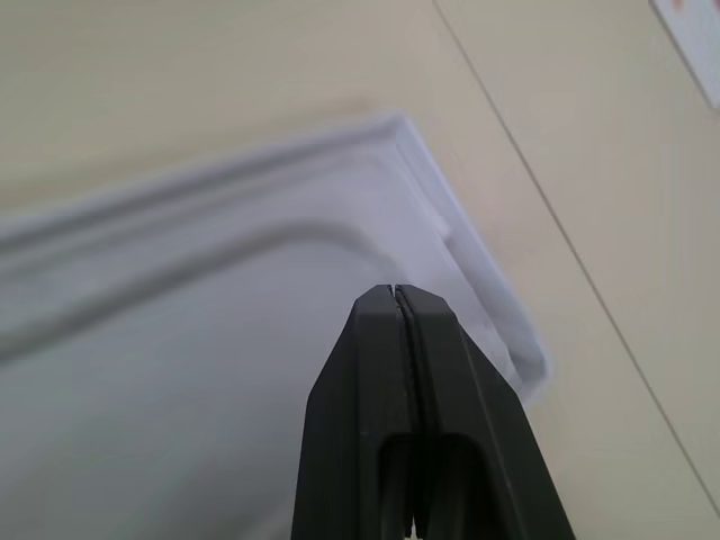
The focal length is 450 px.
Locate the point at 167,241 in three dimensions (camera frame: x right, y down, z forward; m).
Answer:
(-0.045, -0.007, 0.107)

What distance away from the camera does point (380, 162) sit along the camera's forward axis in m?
0.15

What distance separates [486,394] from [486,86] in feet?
0.57

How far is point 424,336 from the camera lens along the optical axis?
0.07 meters

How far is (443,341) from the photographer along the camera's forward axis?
0.07m

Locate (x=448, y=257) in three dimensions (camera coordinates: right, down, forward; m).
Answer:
(0.031, -0.004, 0.145)

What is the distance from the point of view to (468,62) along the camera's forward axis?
198 mm

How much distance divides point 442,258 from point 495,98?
10.0 cm

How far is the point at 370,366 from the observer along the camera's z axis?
66 millimetres

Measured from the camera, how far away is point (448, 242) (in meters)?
0.15

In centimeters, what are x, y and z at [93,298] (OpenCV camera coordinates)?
(-5.7, 0.6, 9.7)

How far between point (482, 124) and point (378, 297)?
134 millimetres

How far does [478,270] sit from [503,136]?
78 mm

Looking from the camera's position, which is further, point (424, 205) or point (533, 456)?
point (424, 205)

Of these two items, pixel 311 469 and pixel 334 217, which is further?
pixel 334 217

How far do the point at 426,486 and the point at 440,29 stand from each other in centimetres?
19.2

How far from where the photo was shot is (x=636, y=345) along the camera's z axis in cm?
20.0

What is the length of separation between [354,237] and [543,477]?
88 mm

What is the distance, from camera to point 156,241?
0.348 ft

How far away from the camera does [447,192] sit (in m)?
0.15
